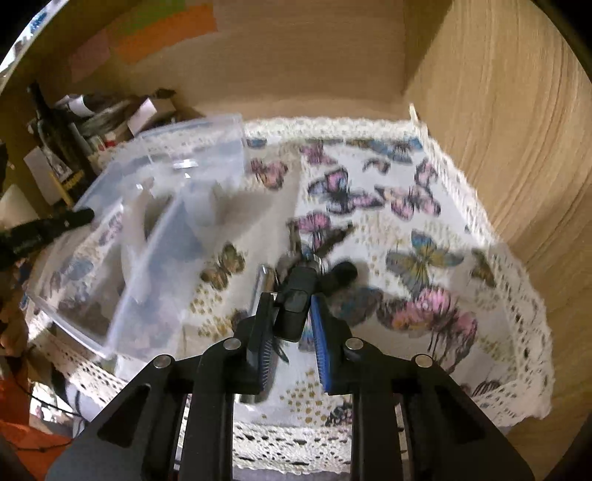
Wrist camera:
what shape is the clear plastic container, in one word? rectangular
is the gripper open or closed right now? it's partly open, with a gap between the two fingers.
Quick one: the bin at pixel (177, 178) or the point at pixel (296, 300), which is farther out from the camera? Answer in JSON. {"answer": "bin"}
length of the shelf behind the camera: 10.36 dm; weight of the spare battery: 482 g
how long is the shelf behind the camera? the shelf behind the camera is 10.36 dm long.
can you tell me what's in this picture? a black gripper is reaching over a lace-edged cloth printed with butterflies and flowers, with some small dark items in front of it and a clear plastic container to the left.
